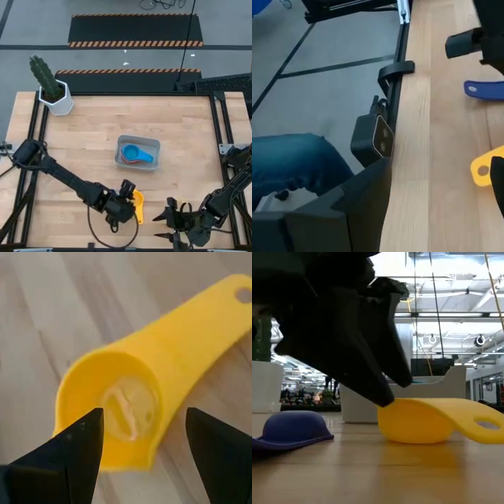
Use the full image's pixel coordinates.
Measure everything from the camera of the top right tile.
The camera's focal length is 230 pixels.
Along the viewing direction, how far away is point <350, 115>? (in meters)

About 1.577 meters

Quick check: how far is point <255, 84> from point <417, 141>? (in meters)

About 2.486 meters

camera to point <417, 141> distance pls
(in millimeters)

About 263 millimeters

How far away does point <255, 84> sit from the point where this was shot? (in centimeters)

About 240.3 centimeters

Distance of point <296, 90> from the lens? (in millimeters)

About 2054 millimeters

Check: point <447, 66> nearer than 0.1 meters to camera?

No

